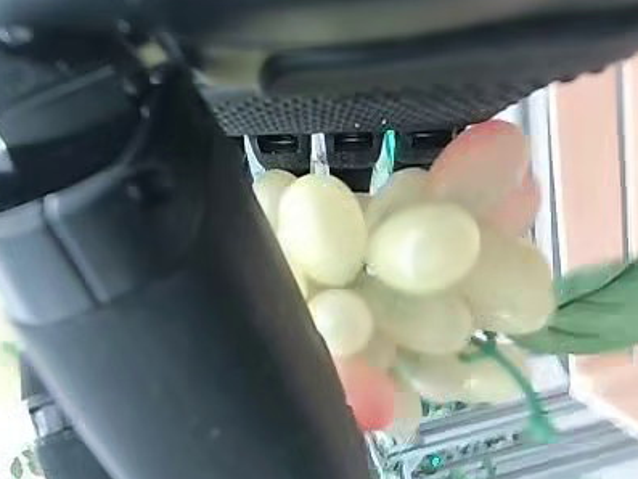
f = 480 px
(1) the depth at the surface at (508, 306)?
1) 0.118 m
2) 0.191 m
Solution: 1) 0.118 m
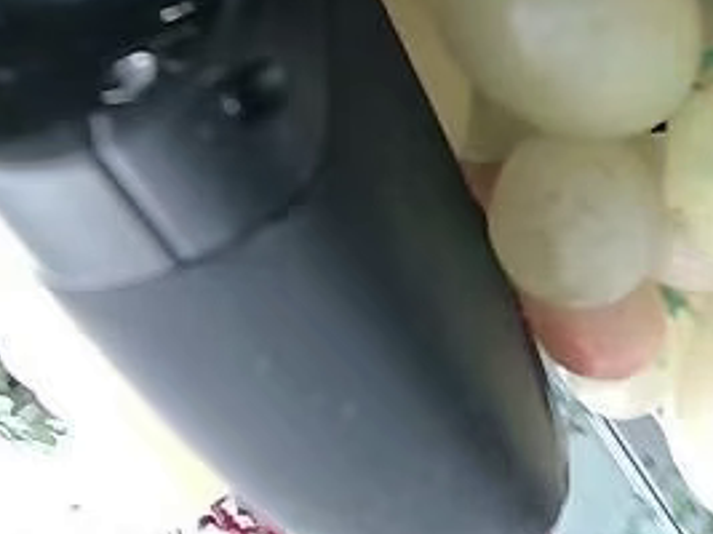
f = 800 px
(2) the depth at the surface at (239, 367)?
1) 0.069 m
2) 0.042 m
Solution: 1) 0.069 m
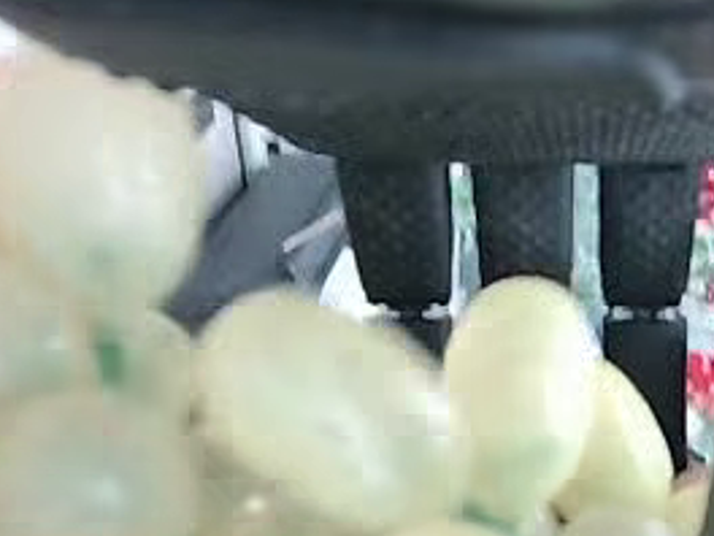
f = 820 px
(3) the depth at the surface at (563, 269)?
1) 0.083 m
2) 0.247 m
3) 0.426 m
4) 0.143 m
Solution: 4) 0.143 m
